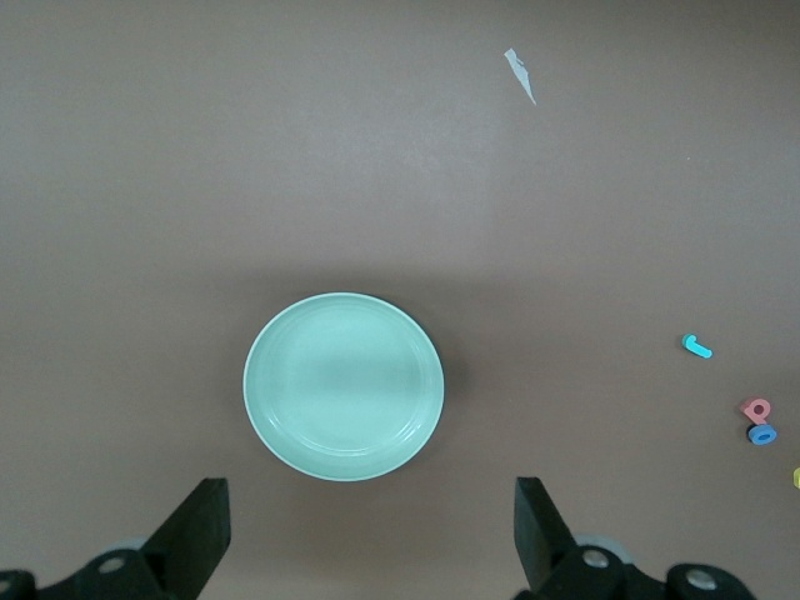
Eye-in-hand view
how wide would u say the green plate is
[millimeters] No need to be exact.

197 millimeters.

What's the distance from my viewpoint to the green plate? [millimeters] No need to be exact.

499 millimeters.

